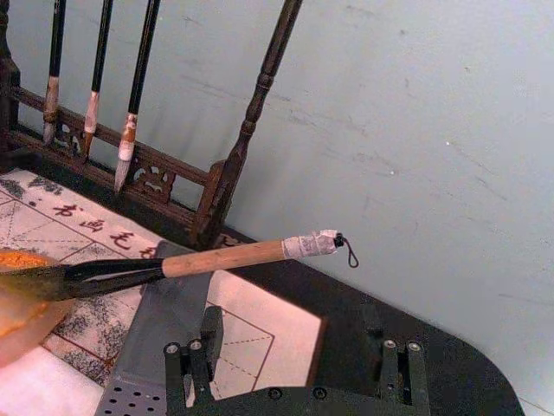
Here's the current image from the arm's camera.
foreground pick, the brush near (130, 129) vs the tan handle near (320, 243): the tan handle
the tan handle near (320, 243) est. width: 0.013 meters
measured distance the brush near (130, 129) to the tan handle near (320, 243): 0.207 meters
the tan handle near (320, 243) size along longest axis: 0.111 meters
